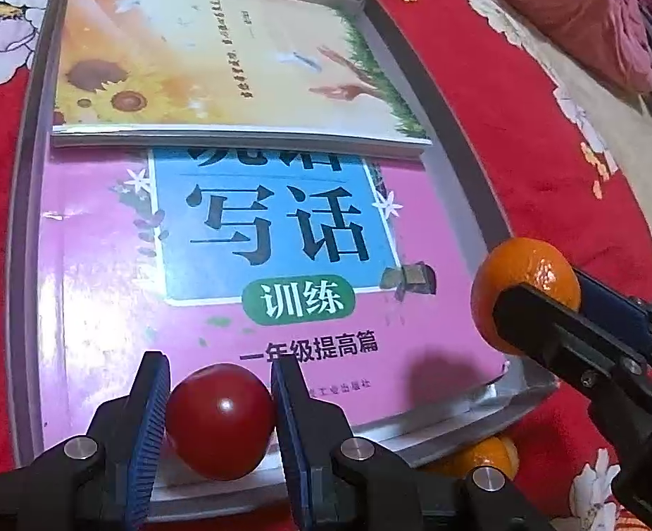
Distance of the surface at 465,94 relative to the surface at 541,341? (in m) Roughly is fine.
0.25 m.
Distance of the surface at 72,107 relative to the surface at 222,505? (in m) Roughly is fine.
0.16 m.
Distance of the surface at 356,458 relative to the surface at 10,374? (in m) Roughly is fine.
0.09 m.
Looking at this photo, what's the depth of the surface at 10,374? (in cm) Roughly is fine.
9 cm.
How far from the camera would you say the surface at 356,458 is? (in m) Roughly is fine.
0.08 m.
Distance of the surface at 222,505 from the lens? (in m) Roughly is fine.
0.11 m.
